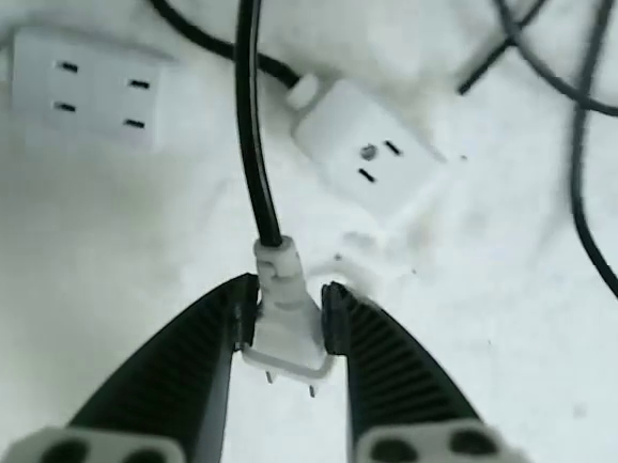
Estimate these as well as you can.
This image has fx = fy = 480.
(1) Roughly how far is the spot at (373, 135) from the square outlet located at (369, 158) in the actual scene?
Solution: 0.3 inches
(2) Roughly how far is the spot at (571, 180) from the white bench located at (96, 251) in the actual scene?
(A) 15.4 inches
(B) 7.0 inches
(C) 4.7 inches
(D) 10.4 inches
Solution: (B) 7.0 inches
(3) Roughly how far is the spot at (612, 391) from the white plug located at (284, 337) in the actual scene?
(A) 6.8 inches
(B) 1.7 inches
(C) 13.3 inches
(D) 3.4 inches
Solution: (A) 6.8 inches
